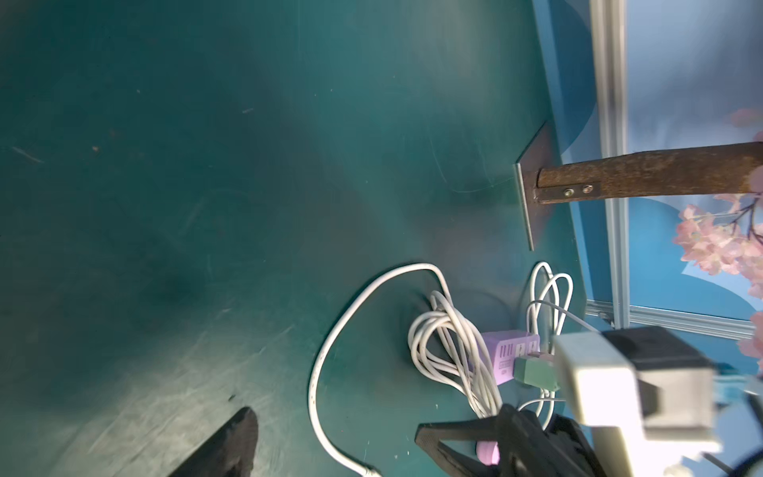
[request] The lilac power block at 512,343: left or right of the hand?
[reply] right
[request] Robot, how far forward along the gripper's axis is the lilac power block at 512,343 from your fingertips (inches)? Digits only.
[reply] 7.2
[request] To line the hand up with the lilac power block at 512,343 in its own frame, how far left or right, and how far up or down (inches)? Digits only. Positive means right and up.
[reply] 6.5, -5.6
